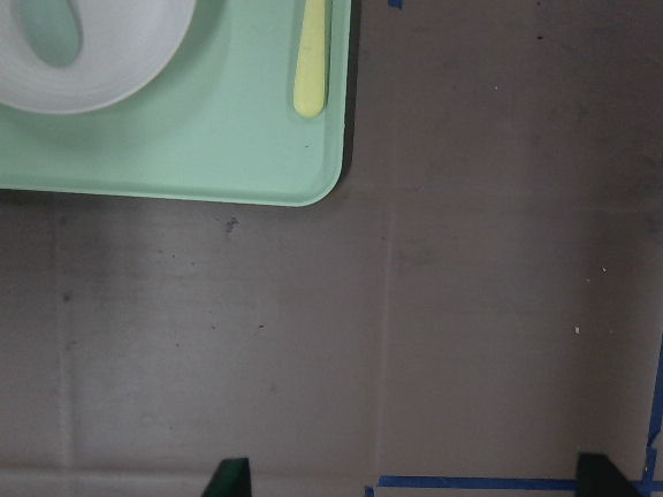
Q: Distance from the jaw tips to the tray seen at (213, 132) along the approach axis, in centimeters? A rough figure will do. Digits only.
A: 25
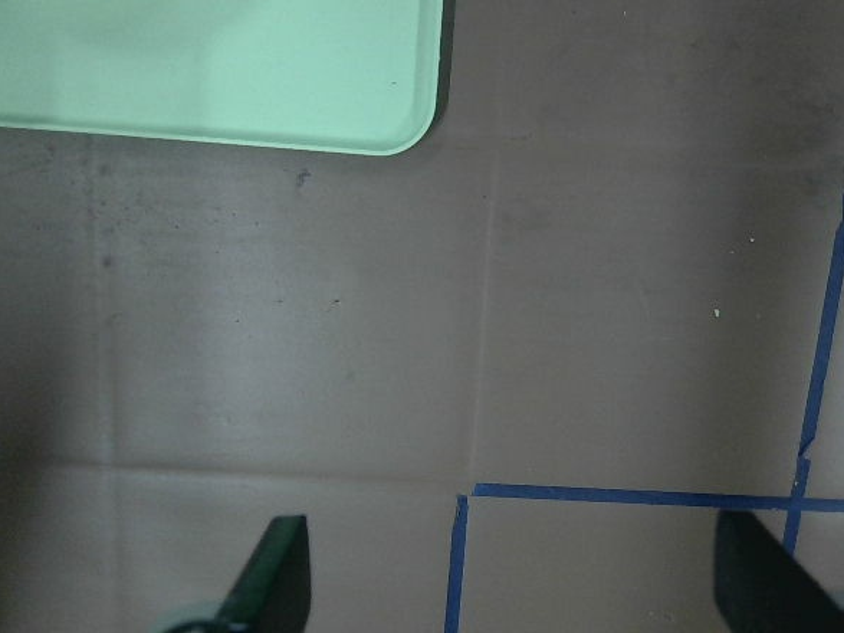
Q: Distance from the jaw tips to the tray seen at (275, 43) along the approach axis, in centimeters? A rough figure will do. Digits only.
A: 26
